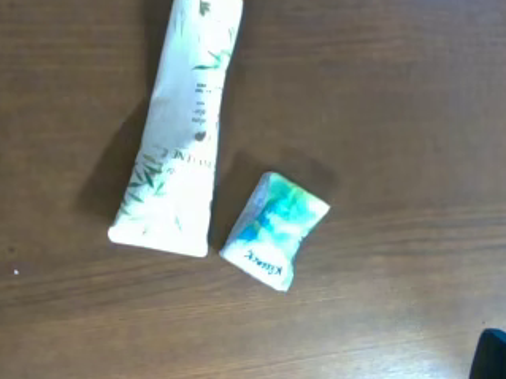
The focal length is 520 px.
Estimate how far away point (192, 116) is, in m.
0.347
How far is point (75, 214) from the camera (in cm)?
36.8
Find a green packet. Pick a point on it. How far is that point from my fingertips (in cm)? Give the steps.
Where the fingertips would meet: at (216, 362), depth ≈ 9.5 cm
Green packet: at (281, 213), depth ≈ 36.2 cm
Ahead = object depth - fingertip depth = 36.2 - 9.5 = 26.7 cm
Right of the fingertips ≈ 4.3 cm
Down from the fingertips ≈ -1.1 cm
Straight-line distance = √(ahead² + right² + down²) = √(26.7² + 4.3² + (-1.1)²) = 27.1 cm
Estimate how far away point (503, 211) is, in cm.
44.4
